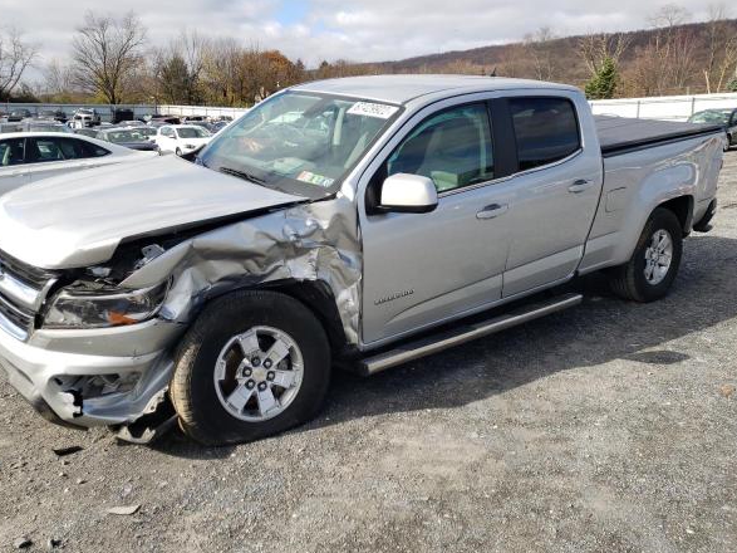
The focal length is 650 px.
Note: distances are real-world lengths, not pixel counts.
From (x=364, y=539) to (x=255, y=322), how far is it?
1171mm

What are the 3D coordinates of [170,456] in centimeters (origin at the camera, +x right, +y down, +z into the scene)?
(-103, 94, 334)

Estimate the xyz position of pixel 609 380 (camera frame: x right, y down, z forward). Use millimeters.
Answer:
(1614, 694, 4333)

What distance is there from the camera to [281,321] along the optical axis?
3359 millimetres

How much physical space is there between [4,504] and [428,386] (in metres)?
2.42

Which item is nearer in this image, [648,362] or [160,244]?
[160,244]

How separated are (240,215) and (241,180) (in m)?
0.61

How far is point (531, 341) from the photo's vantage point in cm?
498

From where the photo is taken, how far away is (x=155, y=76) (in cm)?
7717

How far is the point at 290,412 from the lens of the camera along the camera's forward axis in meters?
3.53

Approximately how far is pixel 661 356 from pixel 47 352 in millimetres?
3980

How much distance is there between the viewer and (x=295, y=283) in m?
3.43

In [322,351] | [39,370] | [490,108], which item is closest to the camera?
[39,370]

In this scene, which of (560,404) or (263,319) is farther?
(560,404)

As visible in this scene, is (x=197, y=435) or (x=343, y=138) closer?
(x=197, y=435)

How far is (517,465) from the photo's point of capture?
334 cm

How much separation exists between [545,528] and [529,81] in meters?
3.18

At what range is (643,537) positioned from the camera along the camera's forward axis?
2.84 m

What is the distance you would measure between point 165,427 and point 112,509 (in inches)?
17.6

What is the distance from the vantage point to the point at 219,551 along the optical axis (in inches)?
106

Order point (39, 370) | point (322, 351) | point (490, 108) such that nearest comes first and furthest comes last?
point (39, 370) < point (322, 351) < point (490, 108)

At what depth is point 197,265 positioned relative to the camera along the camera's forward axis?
312 cm

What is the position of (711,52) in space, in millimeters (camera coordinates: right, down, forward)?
(41458, -27107, 78516)
